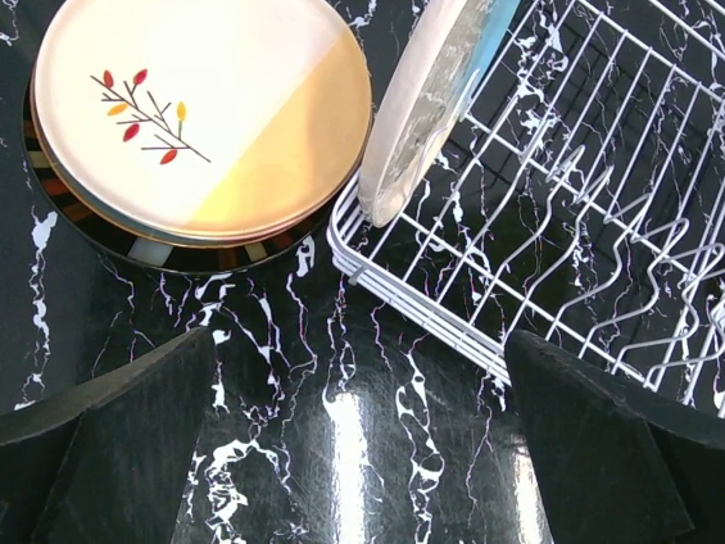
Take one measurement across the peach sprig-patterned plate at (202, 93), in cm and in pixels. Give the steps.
Actual size: about 21.0 cm
Opposite edges: (31, 105), (371, 105)
Size in the image = 371 - 31 = 340 px
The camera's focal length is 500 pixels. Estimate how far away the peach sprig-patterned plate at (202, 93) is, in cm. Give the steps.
Depth = focal length * actual size / size in the image = 500 * 21.0 / 340 = 30.9 cm
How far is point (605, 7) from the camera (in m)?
0.51
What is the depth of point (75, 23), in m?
0.31
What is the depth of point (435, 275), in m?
0.40
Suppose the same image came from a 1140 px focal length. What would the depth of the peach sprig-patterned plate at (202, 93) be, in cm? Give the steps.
Depth = focal length * actual size / size in the image = 1140 * 21.0 / 340 = 70.4 cm
